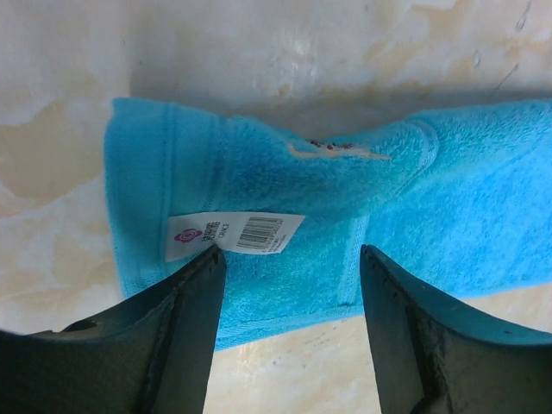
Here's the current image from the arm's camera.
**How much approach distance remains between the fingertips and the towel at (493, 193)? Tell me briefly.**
1.8 inches.

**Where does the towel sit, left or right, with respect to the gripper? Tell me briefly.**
The answer is right.

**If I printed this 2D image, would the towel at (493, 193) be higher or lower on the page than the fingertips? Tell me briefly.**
The towel at (493, 193) is higher in the 2D image.

